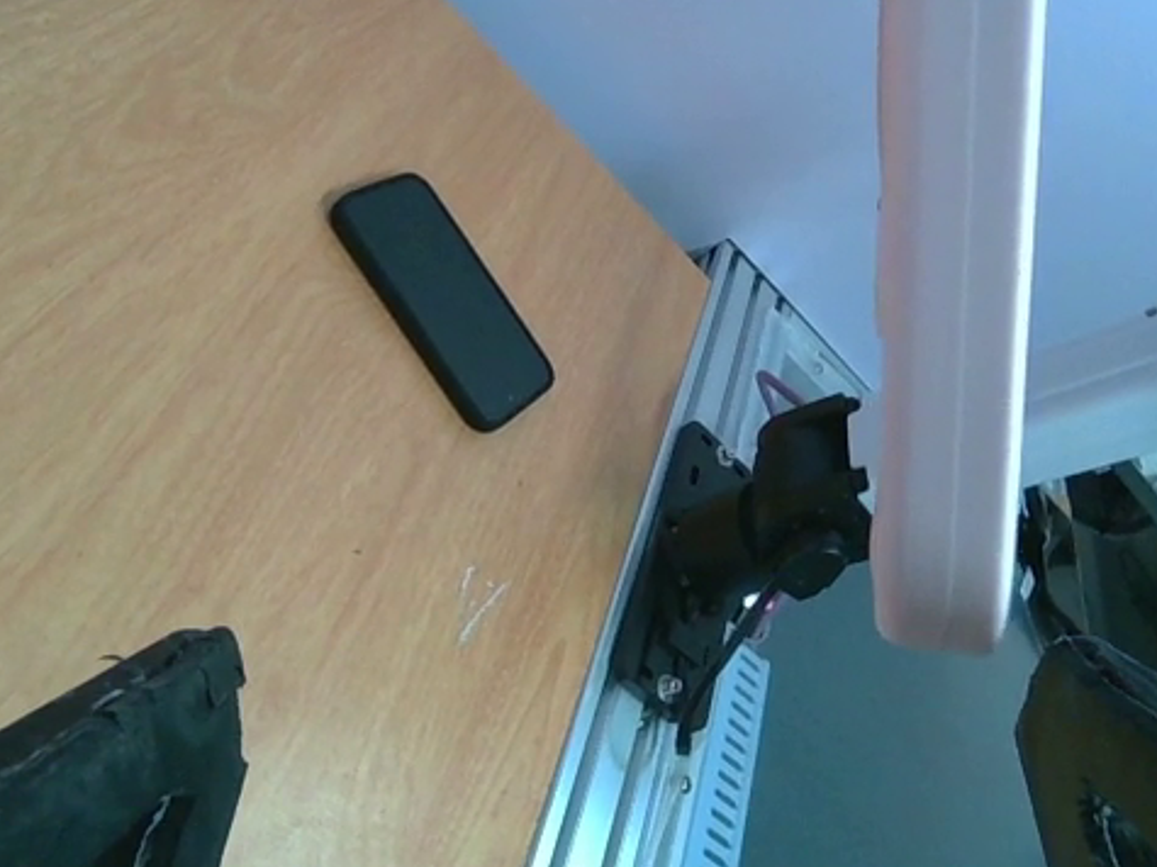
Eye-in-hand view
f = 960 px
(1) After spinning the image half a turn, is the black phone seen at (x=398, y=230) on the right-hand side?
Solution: yes
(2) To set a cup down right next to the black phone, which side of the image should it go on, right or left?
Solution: left
